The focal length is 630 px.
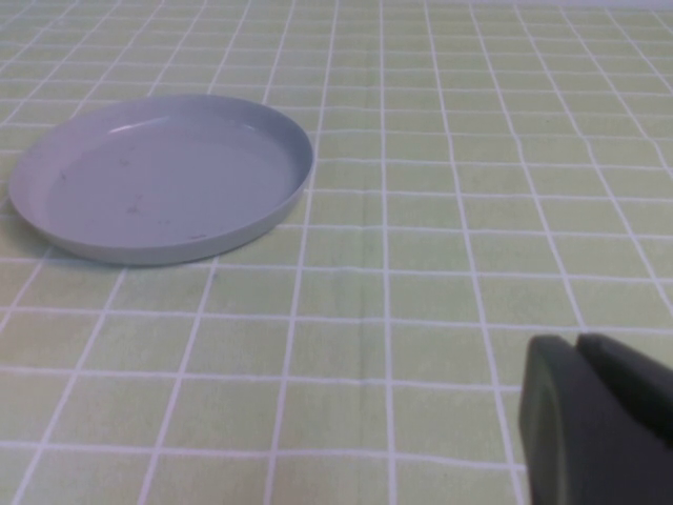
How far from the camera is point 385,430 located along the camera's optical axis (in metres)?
0.275

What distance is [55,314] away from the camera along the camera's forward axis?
1.064ft

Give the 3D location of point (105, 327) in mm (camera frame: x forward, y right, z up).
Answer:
(318, -111, -34)

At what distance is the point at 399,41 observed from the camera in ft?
2.046

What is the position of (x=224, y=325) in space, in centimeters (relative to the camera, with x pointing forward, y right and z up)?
(32.0, -5.2, -3.3)

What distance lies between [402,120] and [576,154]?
0.429 ft

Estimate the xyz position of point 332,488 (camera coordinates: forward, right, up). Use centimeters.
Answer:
(25.3, 0.2, -9.1)

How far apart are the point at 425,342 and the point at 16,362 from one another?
19.6 centimetres

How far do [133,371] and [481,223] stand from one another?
8.78 inches

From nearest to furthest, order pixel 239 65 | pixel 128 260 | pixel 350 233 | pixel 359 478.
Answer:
pixel 359 478 → pixel 128 260 → pixel 350 233 → pixel 239 65

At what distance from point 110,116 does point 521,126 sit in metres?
0.308

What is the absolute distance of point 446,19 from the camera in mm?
675

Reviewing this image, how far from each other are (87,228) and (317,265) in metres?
0.139

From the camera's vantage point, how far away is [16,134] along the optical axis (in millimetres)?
470

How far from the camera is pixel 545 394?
9.6 centimetres

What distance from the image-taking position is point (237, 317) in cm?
32.5

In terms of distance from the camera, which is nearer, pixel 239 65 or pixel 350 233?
pixel 350 233

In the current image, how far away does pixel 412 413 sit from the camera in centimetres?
28.2

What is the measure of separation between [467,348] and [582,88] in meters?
0.336

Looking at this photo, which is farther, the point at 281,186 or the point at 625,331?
the point at 281,186

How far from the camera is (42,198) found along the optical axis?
396 mm

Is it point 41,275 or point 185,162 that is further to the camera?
point 185,162

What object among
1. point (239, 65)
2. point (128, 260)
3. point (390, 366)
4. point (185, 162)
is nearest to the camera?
point (390, 366)
